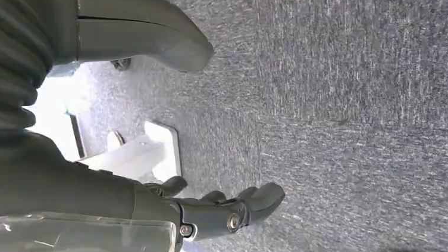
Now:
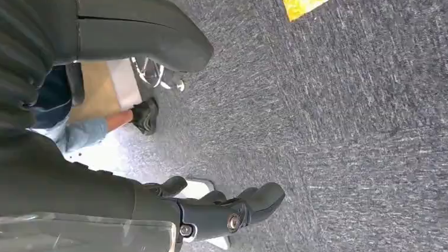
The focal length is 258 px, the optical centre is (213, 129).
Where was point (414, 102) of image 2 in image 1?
[365, 101]
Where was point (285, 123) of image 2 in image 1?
[254, 92]
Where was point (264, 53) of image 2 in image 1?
[250, 18]
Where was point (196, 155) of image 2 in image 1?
[166, 102]
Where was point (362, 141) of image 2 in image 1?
[315, 124]
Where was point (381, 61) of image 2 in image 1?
[350, 57]
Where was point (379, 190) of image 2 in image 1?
[317, 168]
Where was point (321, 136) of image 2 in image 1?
[283, 111]
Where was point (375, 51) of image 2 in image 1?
[348, 46]
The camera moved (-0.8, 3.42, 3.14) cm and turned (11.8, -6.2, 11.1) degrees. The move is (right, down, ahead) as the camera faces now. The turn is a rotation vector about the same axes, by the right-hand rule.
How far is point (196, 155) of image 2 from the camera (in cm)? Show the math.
Match in image 1: (166, 102)
Lens distortion: small
Without the rotation = (166, 102) rotated by (-11.8, 6.2, -11.1) degrees = (195, 162)
Parallax in y = 162 - 155 = 7 px, too small to triangulate
Estimated depth: about 119.9 cm
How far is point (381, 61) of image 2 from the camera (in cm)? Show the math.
Match in image 1: (350, 57)
Lens distortion: small
Without the rotation = (350, 57) rotated by (-11.8, 6.2, -11.1) degrees = (368, 81)
Parallax in y = 81 - 61 = 20 px
Pixels from centre = 81 - 129 = -48 px
Depth = (focal length * move down - pixels from centre * move ahead) / parallax = (258 * 3.42 - (-48) * 3.14) / 20 = (882.36 - (-150.72)) / 20 = 1033.08 / 20 = 51.7 cm
